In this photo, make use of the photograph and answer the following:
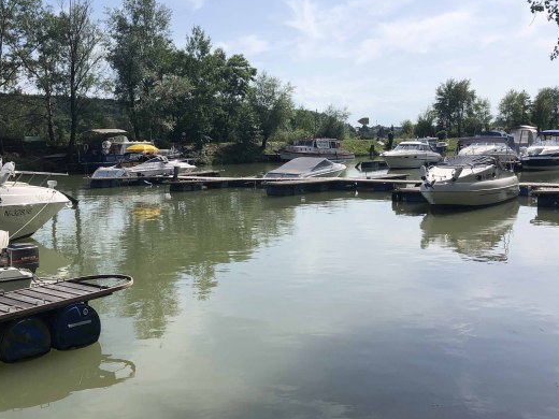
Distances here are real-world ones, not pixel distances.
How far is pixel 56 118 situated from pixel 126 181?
18.7 m

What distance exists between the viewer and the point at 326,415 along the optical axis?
6.32 metres

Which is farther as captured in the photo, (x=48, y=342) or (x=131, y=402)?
(x=48, y=342)

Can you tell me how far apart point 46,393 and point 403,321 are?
16.6 ft

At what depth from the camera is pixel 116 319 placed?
9.59m

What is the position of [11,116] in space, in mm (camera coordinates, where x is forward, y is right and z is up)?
(47353, -20659, 7173)

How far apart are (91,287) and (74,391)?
1.84 meters

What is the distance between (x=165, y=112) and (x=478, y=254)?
135 ft

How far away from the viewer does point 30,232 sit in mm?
15855

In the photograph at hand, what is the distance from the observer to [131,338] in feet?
28.5

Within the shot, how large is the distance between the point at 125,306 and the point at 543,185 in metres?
21.0

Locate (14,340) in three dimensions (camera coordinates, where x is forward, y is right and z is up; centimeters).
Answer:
(761, -328, -162)

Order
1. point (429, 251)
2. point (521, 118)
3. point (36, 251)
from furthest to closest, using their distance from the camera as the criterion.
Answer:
point (521, 118)
point (429, 251)
point (36, 251)

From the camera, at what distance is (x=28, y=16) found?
44.3 meters

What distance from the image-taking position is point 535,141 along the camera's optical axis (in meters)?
44.8

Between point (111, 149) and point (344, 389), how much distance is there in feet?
123

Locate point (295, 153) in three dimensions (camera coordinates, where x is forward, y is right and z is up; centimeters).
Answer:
(5272, 126, 470)

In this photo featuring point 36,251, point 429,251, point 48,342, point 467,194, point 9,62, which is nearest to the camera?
point 48,342

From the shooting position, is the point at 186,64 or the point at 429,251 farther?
the point at 186,64

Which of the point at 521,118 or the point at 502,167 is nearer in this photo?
the point at 502,167

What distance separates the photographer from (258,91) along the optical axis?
63.5 meters

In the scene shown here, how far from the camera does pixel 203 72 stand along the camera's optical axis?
2282 inches

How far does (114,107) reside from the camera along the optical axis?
5228 cm
